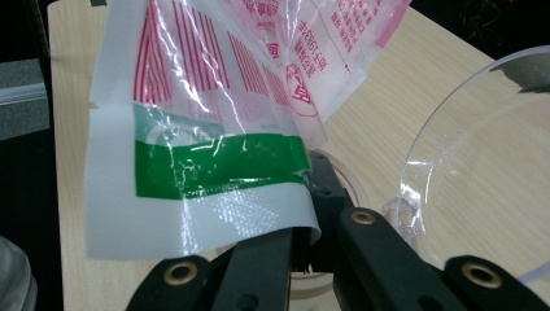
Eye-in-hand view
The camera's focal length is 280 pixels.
1. Is the green strip at <223, 165>'s width under 28 mm? Yes or no?
yes
2. How long is the green strip at <223, 165> please? Reply in plain English.
I'd say 51 mm.
